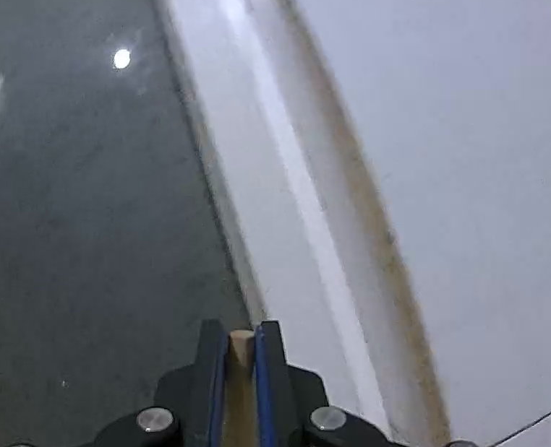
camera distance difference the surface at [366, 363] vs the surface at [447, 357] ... 9 cm
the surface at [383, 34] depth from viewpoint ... 22 cm
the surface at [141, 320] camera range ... 29 cm
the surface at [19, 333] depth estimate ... 28 cm
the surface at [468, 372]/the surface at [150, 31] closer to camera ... The surface at [468, 372]
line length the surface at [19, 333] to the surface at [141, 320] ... 10 cm
